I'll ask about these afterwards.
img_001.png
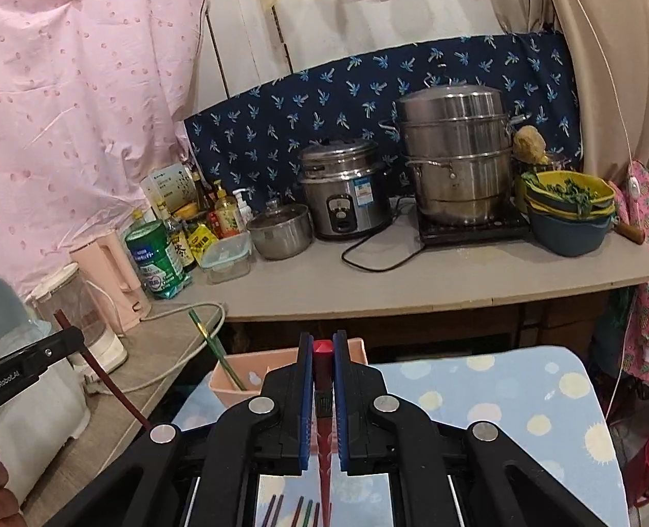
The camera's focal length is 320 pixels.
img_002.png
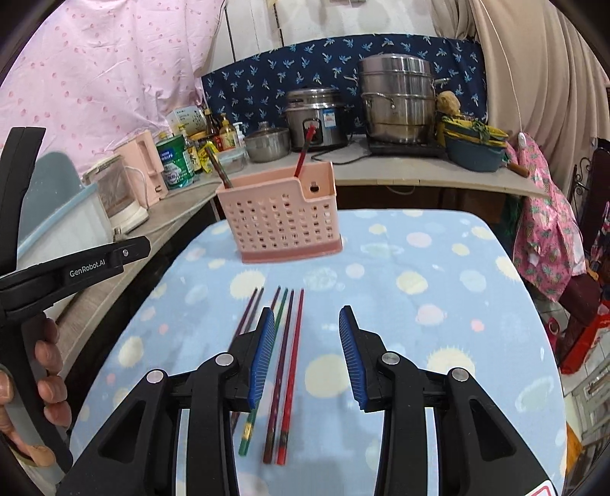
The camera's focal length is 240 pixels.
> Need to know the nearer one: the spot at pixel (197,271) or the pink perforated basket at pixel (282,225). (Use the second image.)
pink perforated basket at pixel (282,225)
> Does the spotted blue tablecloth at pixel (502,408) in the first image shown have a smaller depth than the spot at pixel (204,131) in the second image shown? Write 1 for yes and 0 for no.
1
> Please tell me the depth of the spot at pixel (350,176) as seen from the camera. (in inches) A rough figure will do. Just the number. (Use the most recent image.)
24
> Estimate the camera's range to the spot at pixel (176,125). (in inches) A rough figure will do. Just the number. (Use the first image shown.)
43
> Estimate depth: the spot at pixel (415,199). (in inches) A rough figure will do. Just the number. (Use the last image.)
27
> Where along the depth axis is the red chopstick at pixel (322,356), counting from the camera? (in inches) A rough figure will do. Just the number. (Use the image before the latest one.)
4
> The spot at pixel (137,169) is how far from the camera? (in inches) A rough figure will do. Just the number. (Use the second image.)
20
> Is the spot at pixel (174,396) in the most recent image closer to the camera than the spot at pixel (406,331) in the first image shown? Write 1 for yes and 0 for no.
1
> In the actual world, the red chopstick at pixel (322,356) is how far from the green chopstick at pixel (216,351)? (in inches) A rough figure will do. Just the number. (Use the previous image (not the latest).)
12
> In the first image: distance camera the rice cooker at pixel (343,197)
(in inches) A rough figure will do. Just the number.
32
